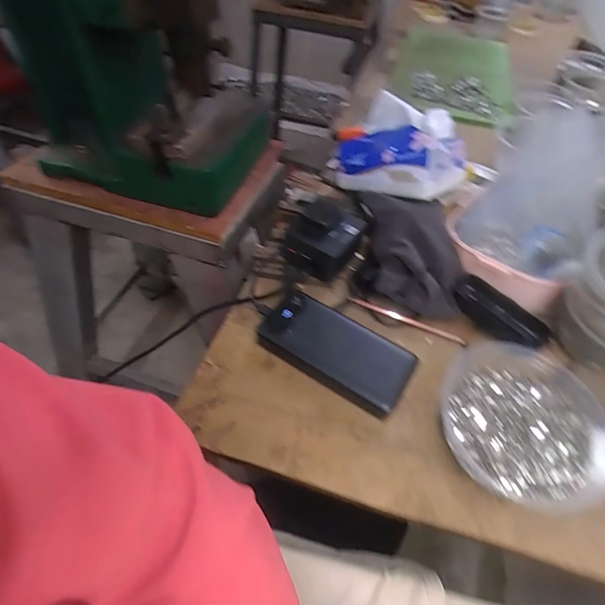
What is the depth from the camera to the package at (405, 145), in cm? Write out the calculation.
Edge pixels: (326, 163), (466, 162)
Physical size across the view ≈ 17.9 cm
Size in the image = √((466 − 326)² + (163 − 162)²) = 140 px
Focal length ≈ 390 px
Distance = focal length × physical size / size in the image = 390 × 17.9 / 140 = 49.9 cm
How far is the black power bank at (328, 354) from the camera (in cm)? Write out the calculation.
Edge pixels: (269, 312), (402, 393)
Physical size across the view ≈ 15.9 cm
Size in the image = √((402 − 269)² + (393 − 312)²) = 156 px
Distance = focal length × physical size / size in the image = 390 × 15.9 / 156 = 39.8 cm
